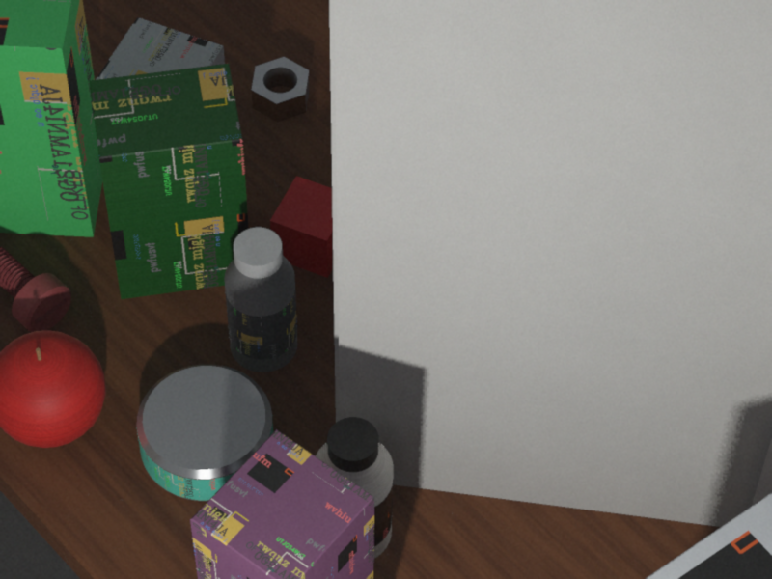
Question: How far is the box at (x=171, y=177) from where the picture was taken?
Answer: Estimated at 4.4 feet.

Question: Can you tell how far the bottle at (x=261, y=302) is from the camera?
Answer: Estimated at 4.4 feet.

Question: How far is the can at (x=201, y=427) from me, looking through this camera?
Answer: Roughly 4.4 feet.

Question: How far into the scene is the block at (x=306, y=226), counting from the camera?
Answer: Somewhere near 4.6 feet.

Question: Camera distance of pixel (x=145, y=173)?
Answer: Depth: 4.3 feet.

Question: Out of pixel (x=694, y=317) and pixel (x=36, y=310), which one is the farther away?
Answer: The more distant is pixel (x=36, y=310).

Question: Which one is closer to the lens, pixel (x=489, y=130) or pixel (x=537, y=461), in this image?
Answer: Pixel (x=489, y=130) is in front.

